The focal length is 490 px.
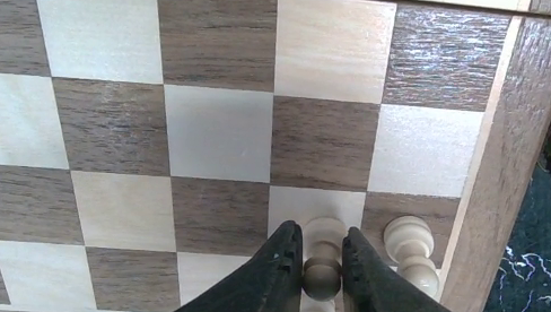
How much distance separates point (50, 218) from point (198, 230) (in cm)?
4.8

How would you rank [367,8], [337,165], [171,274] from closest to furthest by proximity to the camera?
[367,8] → [337,165] → [171,274]

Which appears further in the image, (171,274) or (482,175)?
(171,274)

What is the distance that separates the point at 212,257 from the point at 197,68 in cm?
6.6

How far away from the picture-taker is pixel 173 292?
0.583ft

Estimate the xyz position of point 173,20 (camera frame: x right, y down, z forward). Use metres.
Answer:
(-0.026, -0.035, 0.132)

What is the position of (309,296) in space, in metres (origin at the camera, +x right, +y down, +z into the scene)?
(0.010, 0.038, 0.131)

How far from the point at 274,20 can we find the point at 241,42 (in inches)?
0.43

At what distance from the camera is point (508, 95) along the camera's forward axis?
13.4 cm

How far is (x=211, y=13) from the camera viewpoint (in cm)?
13.0

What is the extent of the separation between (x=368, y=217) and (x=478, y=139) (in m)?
0.042

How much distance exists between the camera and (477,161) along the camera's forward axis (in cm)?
14.4

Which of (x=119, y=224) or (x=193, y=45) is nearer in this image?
(x=193, y=45)

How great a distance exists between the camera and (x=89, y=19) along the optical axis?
5.26 inches

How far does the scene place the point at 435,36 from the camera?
0.421ft

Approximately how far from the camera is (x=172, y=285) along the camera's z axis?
0.578 feet

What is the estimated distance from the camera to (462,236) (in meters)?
0.158
